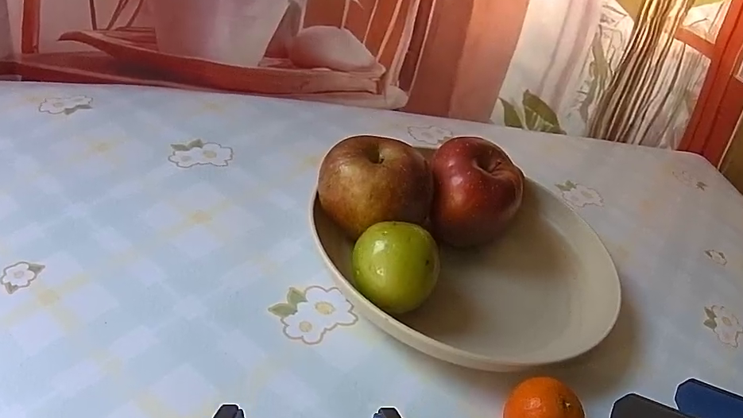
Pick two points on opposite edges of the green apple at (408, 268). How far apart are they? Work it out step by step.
True size ≈ 4.4 cm
Edges: (352, 268), (439, 268)
Size in pixels = 439 - 352 = 87 px
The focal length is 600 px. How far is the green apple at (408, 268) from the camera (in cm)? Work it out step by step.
Depth = focal length × true size / size in pixels = 600 × 4.4 / 87 = 30.3 cm
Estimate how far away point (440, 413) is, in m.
0.28
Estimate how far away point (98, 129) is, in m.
0.42
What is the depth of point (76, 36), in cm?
55.6
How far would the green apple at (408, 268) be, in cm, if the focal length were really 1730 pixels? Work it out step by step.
Depth = focal length × true size / size in pixels = 1730 × 4.4 / 87 = 87.5 cm
